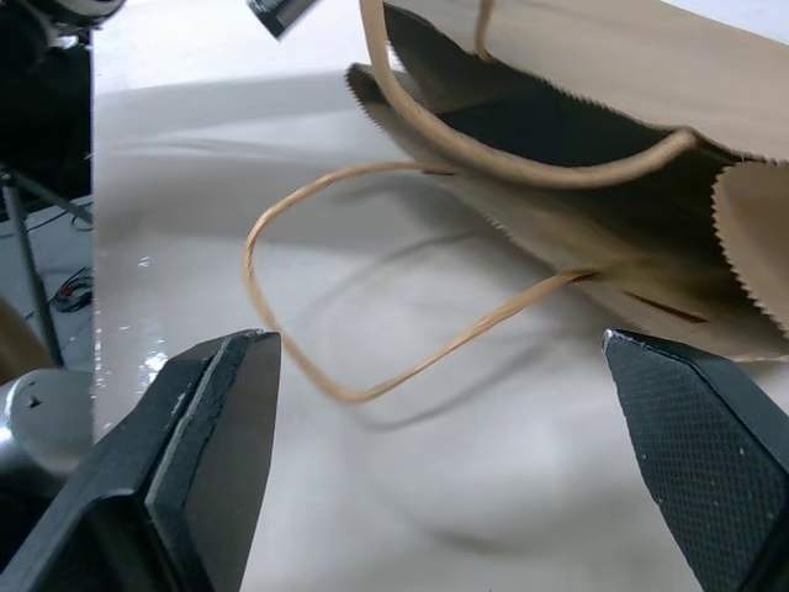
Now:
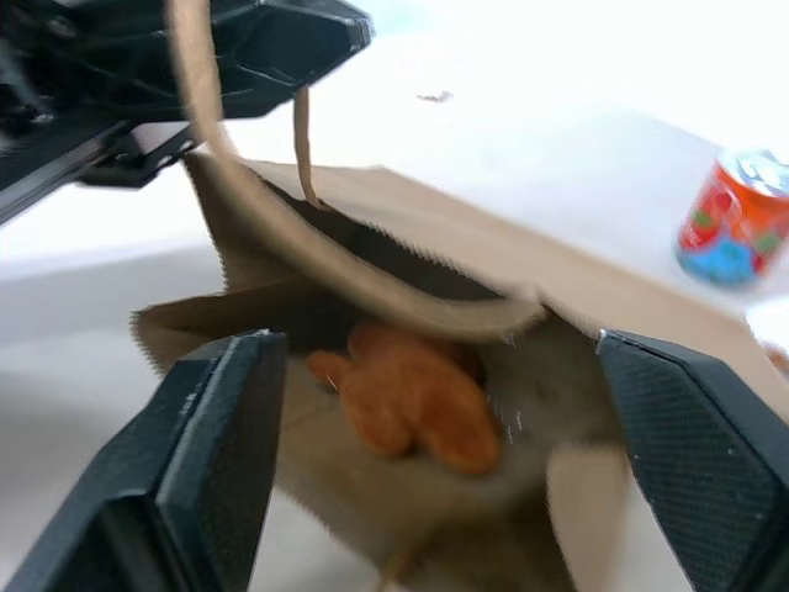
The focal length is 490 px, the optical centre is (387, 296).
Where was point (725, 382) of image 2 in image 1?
on the gripper
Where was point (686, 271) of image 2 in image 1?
out of view
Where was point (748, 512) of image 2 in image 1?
on the gripper
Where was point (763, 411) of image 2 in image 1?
on the gripper
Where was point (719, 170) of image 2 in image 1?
out of view
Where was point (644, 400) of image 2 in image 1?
on the gripper
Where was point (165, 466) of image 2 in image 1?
on the gripper
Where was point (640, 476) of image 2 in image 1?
on the gripper
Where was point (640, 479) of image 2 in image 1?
on the gripper
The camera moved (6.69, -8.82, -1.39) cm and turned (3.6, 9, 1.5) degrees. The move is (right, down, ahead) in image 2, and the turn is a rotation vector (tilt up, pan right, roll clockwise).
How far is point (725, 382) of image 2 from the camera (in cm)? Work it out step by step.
In image 1: it moves with the camera, so can't triangulate
Depth ≈ 7.1 cm
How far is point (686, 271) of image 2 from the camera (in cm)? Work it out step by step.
In image 1: out of view, so can't triangulate
Depth ≈ 35.3 cm
